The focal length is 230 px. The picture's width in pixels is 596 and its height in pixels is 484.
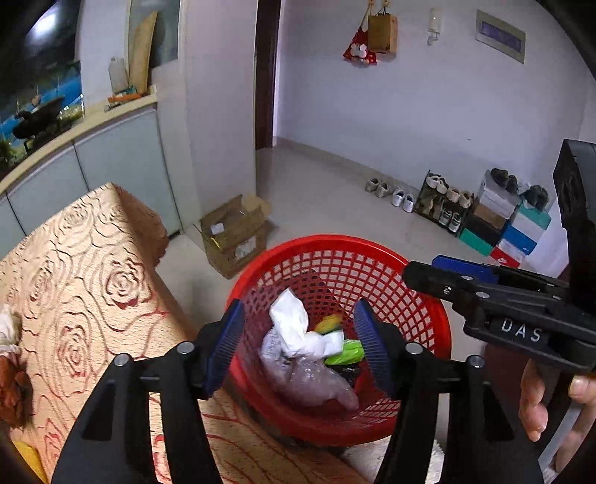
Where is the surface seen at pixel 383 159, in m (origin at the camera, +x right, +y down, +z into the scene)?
(0.692, -0.707, 1.674)

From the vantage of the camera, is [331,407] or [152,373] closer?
[152,373]

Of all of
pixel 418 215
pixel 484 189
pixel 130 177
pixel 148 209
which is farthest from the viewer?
pixel 418 215

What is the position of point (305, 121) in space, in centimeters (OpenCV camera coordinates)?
(7.2, -116.0, 190.2)

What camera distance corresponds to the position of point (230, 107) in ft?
2.36

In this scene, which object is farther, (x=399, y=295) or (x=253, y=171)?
(x=253, y=171)

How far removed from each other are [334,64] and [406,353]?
2.01 meters

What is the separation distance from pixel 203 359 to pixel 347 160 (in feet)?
6.64

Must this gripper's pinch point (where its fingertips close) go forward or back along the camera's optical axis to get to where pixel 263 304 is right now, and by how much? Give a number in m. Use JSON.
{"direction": "forward", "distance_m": 0.107}

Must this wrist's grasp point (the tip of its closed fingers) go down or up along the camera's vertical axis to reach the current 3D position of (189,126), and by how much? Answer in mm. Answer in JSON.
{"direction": "up", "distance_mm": 443}

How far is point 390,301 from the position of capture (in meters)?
0.26

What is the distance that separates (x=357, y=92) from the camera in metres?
1.45

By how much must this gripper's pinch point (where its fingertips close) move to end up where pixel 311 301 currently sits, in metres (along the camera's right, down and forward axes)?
(0.018, 0.035, 0.164)

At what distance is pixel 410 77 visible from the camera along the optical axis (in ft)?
3.71

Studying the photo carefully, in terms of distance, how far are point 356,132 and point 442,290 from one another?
6.189 feet

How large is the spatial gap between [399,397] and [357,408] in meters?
0.21

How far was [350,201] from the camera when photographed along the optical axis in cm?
152.3

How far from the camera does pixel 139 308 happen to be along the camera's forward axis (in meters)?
0.16

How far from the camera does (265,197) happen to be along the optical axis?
1.49 meters

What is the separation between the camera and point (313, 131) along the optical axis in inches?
75.67

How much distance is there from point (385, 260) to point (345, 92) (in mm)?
1804

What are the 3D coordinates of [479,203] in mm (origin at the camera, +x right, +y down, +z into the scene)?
(1223, -299, 1172)

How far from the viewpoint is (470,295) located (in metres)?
0.09

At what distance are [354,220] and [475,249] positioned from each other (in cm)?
91.9

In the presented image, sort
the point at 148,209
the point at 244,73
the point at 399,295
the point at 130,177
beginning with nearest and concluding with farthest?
the point at 399,295 < the point at 148,209 < the point at 244,73 < the point at 130,177

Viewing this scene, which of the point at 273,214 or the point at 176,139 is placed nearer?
the point at 176,139

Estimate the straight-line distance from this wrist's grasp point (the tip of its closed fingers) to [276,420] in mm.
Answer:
80
